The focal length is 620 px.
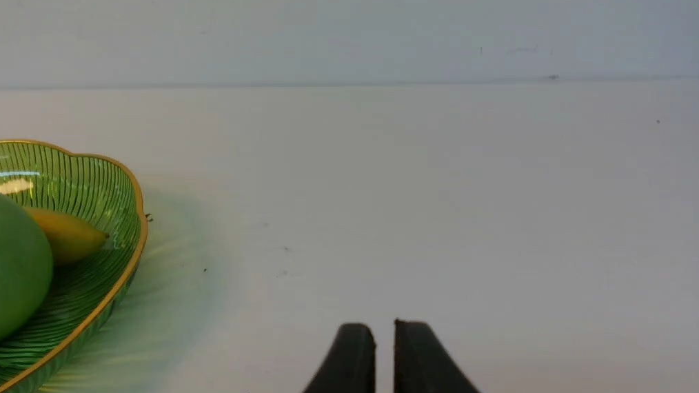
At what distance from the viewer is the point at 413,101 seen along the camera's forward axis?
21.39 inches

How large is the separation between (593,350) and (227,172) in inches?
10.88

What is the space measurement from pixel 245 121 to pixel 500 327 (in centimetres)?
29.5

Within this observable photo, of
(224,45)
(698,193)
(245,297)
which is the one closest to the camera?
(245,297)

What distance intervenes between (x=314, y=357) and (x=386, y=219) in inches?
4.72

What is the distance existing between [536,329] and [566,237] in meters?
0.083

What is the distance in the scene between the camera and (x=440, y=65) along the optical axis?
22.15 inches

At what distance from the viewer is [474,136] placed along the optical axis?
1.595ft

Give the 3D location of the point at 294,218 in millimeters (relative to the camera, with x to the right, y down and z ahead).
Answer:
(-36, 15, 407)

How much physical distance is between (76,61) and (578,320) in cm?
48.9

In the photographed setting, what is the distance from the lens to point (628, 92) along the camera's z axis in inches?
21.17

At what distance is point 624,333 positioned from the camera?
0.312 meters

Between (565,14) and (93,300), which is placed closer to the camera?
(93,300)

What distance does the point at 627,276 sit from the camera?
34.6cm

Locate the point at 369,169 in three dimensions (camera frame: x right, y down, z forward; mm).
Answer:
(15, -20, 454)

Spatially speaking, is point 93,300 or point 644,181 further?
point 644,181

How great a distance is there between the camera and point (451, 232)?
15.24 inches

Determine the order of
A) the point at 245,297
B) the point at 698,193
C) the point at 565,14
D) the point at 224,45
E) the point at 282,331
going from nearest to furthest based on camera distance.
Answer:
the point at 282,331 → the point at 245,297 → the point at 698,193 → the point at 565,14 → the point at 224,45

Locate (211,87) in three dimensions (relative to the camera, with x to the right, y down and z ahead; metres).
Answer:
(-0.128, -0.102, 0.587)

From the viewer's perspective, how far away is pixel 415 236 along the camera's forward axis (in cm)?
38.6

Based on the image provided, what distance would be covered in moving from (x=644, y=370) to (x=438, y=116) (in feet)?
0.913

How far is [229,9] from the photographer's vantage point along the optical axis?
0.543 m

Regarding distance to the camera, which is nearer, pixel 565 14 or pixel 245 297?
pixel 245 297
